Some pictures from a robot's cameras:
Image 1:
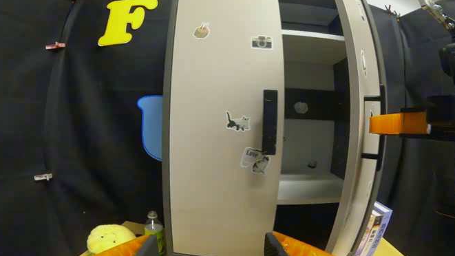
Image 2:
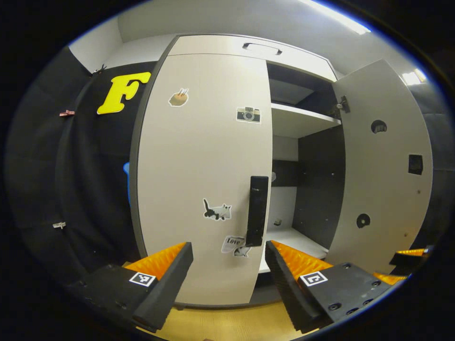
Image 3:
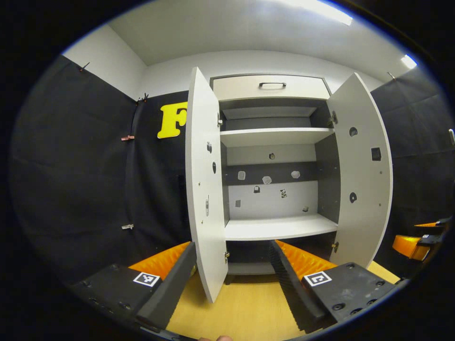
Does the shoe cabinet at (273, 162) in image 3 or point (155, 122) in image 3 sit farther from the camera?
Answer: Point (155, 122) in image 3
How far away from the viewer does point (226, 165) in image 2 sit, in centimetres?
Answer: Around 26.8 centimeters
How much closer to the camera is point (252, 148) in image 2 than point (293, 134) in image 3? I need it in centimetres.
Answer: 30.8 centimeters
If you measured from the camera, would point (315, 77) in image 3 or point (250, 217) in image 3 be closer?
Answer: Point (315, 77) in image 3
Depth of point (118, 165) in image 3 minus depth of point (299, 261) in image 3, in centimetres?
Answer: Around 75.0 centimeters
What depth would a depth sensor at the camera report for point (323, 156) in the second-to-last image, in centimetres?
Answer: Around 43.1 centimeters
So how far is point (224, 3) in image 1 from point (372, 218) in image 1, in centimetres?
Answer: Around 76.3 centimeters
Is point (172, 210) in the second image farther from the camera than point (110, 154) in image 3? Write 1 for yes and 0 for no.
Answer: 0
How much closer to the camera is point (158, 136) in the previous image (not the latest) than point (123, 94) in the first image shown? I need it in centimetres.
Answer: 61.8 centimeters
